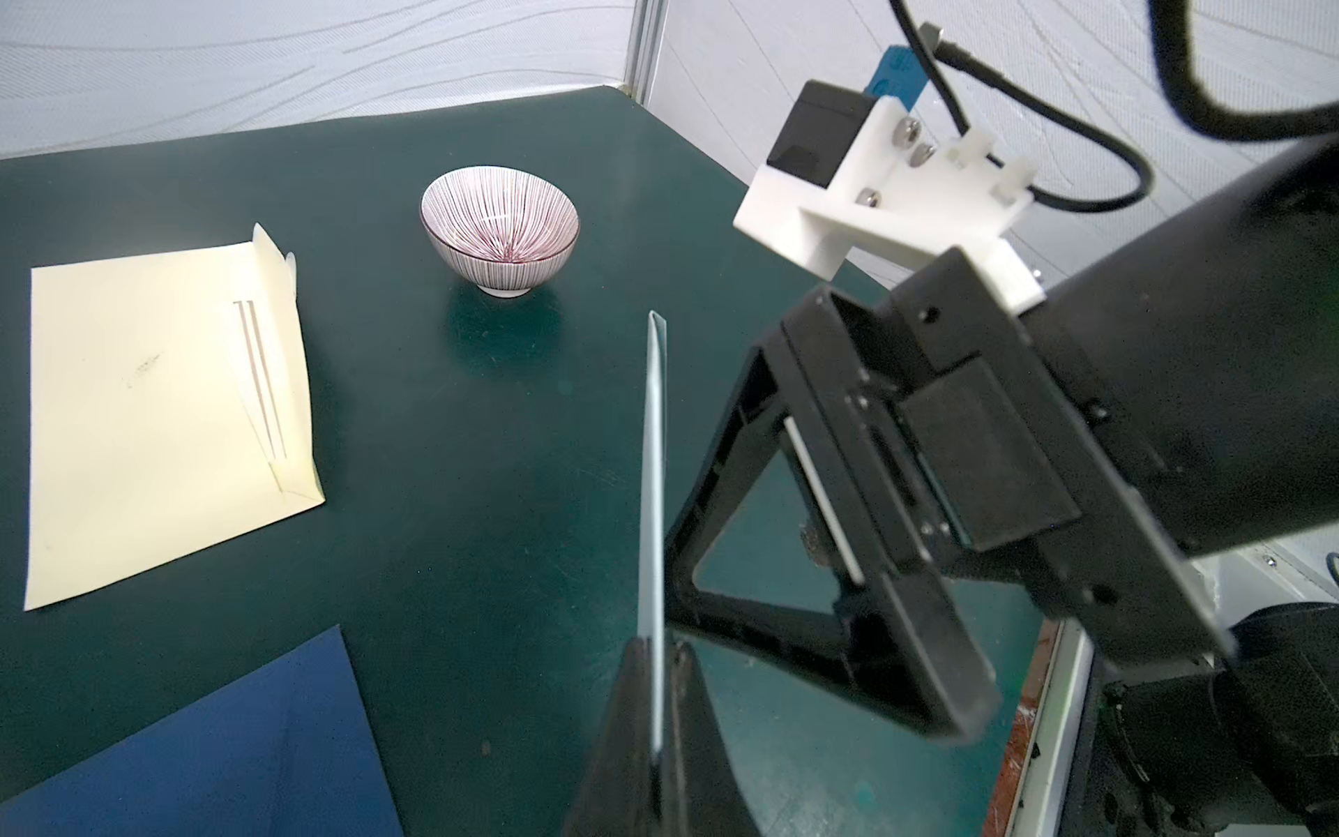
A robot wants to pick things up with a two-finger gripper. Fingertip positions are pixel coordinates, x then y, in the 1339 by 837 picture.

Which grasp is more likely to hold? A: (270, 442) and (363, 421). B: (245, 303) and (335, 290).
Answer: B

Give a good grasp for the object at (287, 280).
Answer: [[252, 317], [336, 306]]

